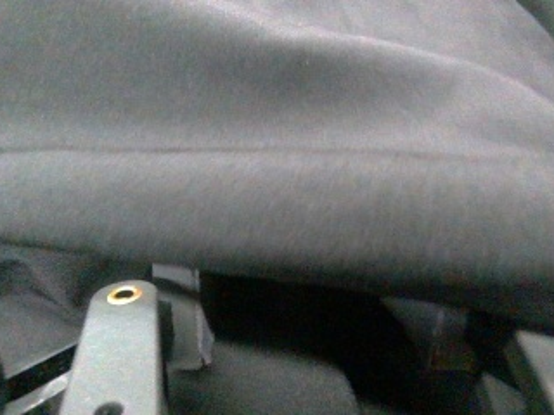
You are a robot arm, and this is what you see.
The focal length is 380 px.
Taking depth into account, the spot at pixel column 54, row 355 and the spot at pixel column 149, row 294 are 2 cm apart.
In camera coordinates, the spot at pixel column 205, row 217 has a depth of 7 cm.
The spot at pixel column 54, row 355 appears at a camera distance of 6 cm.
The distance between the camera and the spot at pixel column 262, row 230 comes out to 7 cm.
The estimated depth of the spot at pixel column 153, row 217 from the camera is 7 cm.
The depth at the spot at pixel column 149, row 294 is 7 cm.
